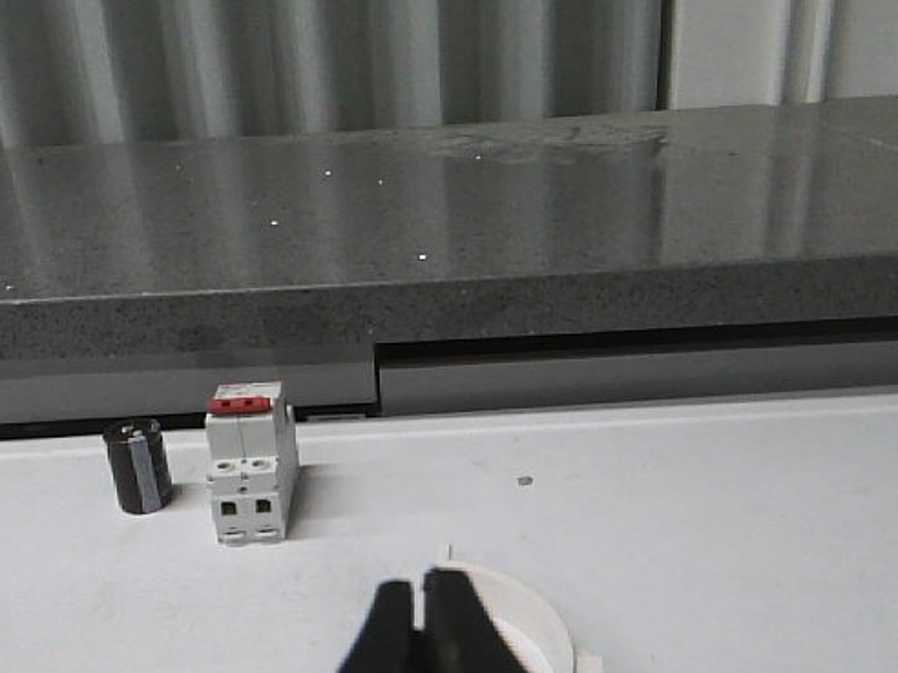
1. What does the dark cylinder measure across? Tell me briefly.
The true width of the dark cylinder is 29 mm.
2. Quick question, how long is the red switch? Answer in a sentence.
From one end to the other, the red switch is roughly 81 mm.
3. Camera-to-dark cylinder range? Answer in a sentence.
The estimated depth of the dark cylinder from the camera is 478 mm.
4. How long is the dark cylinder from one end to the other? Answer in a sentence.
From one end to the other, the dark cylinder is roughly 51 mm.
